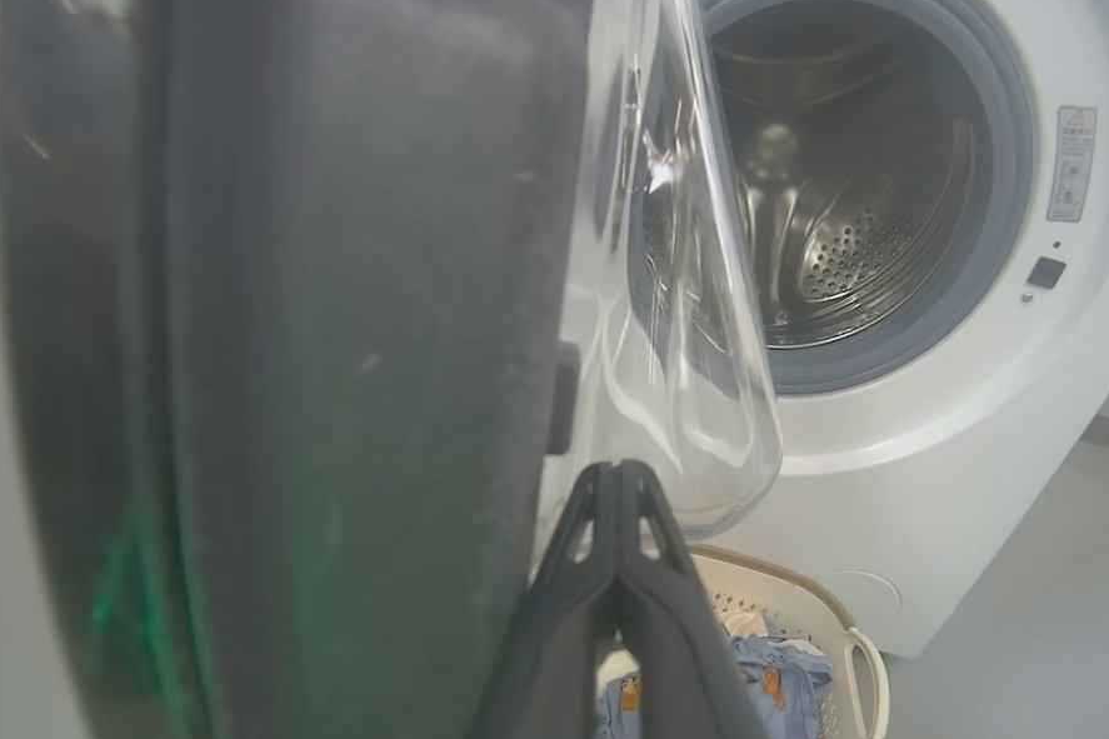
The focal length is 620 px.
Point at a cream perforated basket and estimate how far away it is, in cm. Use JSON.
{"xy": [752, 585], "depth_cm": 59.4}
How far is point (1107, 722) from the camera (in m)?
0.662
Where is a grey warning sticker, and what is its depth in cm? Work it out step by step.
Pixel: (1079, 116)
Edge pixels: (1066, 222), (1078, 106)
Size in the image = sqrt((1078 - 1066)^2 + (222 - 106)^2) = 117 px
Real size ≈ 8.1 cm
Depth = focal length * real size / size in the image = 620 * 8.1 / 117 = 42.9 cm
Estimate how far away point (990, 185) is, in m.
0.448
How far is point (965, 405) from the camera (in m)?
0.526
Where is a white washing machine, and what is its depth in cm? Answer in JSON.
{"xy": [1018, 104], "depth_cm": 42.0}
